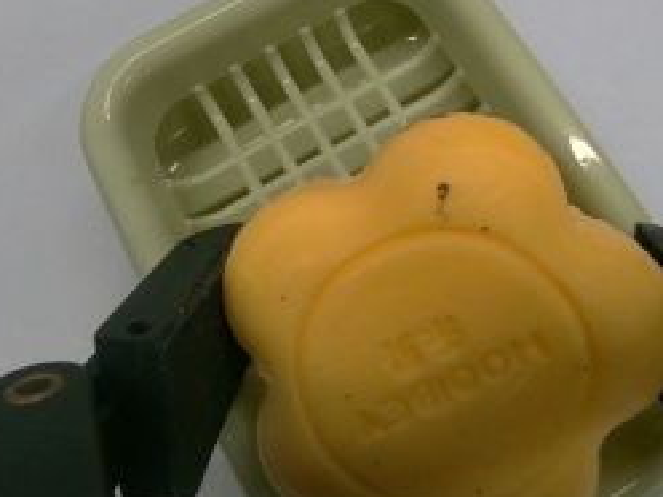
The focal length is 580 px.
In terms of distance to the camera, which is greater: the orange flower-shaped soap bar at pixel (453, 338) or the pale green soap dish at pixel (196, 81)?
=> the pale green soap dish
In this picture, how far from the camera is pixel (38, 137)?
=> 15.2 cm
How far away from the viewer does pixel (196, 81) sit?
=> 12.5 cm
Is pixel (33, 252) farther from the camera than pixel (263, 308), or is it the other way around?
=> pixel (33, 252)
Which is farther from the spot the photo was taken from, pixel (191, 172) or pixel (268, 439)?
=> pixel (191, 172)
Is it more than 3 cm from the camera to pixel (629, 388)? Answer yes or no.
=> yes
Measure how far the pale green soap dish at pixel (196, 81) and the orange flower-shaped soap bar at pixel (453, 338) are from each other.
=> 8.6 cm
